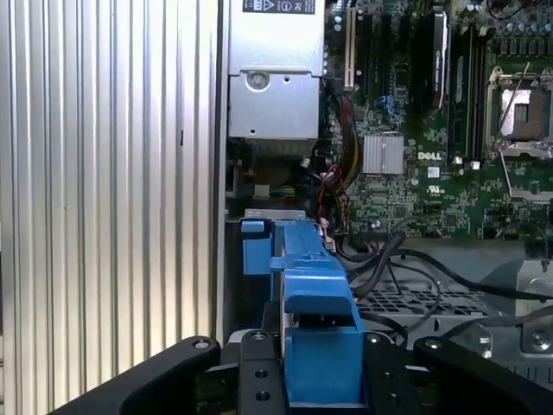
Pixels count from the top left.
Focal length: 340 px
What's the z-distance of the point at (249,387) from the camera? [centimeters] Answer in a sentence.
Looking through the camera, the point at (249,387) is about 8.9 centimeters away.
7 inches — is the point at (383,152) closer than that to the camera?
No
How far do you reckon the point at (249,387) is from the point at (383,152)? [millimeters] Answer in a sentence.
The straight-line distance between the point at (249,387) and the point at (383,152) is 334 millimeters.
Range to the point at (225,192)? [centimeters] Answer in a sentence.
Looking through the camera, the point at (225,192) is about 24.0 centimeters away.
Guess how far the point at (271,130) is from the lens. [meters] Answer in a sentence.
The point at (271,130) sits 0.239 meters from the camera.
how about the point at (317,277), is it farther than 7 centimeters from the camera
Yes
